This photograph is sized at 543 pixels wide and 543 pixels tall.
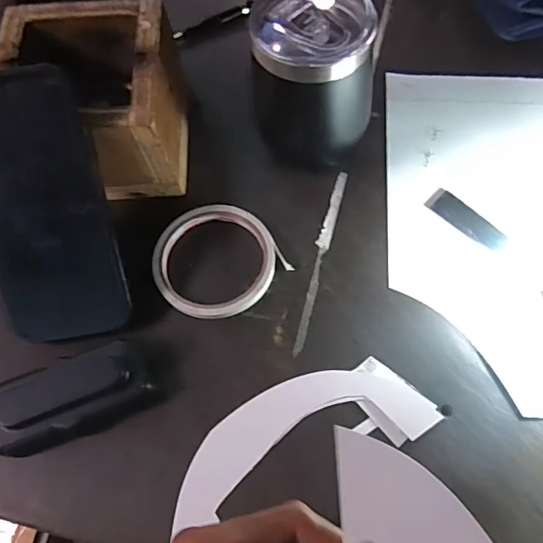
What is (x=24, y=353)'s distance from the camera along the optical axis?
1.095 ft

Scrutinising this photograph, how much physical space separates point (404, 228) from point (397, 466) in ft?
0.678

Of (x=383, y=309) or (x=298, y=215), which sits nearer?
(x=383, y=309)

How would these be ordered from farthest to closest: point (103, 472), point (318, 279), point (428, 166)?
1. point (428, 166)
2. point (318, 279)
3. point (103, 472)

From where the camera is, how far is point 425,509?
207mm

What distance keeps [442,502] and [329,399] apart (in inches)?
4.66

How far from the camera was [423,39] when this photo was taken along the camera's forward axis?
0.454 m

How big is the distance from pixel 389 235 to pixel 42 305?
0.839 feet

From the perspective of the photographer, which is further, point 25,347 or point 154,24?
point 154,24

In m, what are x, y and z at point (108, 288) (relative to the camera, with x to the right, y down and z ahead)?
(-0.113, 0.013, 0.340)

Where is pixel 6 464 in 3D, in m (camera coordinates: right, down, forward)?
(-0.175, 0.129, 0.317)

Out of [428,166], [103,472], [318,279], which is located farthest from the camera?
[428,166]

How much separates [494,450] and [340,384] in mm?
110

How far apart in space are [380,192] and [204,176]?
14.7 cm

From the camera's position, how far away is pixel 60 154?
1.097 ft

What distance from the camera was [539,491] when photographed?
0.906ft

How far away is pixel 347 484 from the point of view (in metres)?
0.212

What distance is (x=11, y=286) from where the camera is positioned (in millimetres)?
339

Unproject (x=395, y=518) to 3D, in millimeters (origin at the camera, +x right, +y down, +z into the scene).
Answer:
(59, 117, 207)

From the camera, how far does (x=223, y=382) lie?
1.077 feet

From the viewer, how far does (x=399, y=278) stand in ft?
1.157

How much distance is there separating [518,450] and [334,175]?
250 mm
